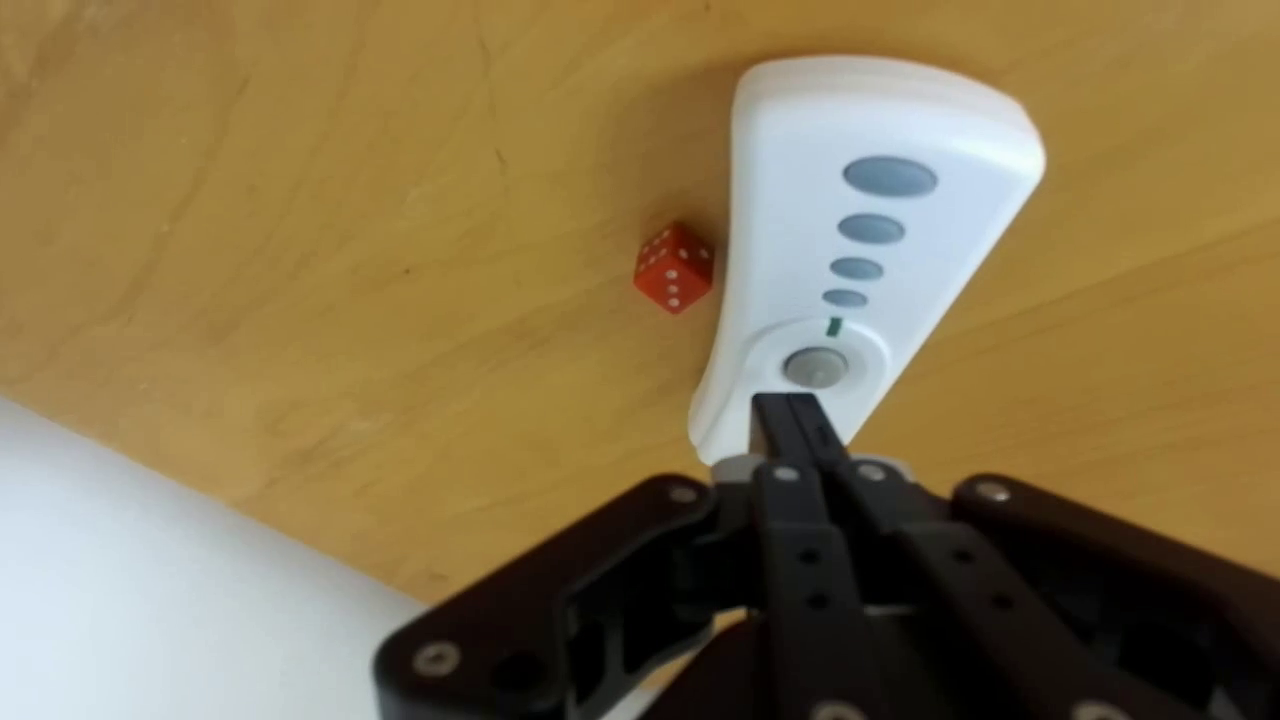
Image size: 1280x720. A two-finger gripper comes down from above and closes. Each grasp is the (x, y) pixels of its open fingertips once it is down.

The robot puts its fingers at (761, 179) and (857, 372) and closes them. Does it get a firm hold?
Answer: No

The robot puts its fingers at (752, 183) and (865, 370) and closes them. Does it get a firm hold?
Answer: No

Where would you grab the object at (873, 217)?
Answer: [[674, 275], [959, 299]]

